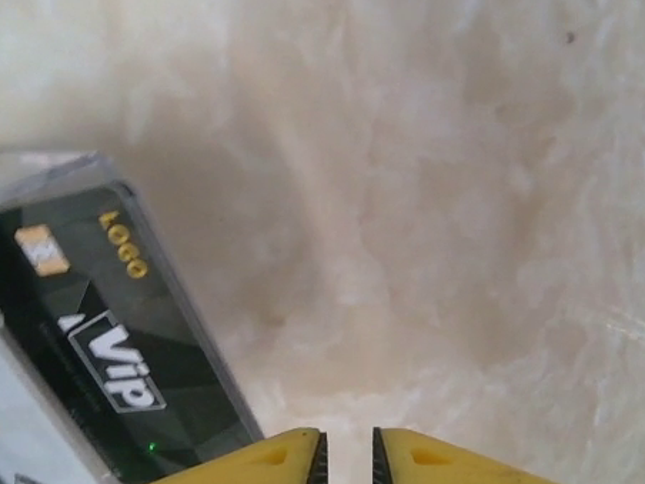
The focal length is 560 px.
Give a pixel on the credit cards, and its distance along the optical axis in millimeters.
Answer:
(107, 309), 127 millimeters

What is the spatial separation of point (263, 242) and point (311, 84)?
5.8 cm

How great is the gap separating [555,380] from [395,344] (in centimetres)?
12.0

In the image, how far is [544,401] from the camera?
0.306 meters

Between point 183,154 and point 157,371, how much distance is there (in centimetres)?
7.6

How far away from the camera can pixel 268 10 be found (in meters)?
0.182

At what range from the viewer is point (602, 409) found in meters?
0.337

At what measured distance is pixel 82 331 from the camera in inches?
5.22

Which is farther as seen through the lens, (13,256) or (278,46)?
(278,46)

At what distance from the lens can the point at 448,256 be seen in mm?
245

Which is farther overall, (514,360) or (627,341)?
(627,341)

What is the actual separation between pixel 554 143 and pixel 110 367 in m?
0.213

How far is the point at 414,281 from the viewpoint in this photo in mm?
239

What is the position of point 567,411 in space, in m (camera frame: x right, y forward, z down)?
(0.143, 0.319, 0.099)

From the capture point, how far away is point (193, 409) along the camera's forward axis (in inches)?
5.41

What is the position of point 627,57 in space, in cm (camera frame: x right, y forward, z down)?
(14.8, 26.4, -8.9)

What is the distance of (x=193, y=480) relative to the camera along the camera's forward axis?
0.073 meters

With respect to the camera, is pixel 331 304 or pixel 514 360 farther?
pixel 514 360
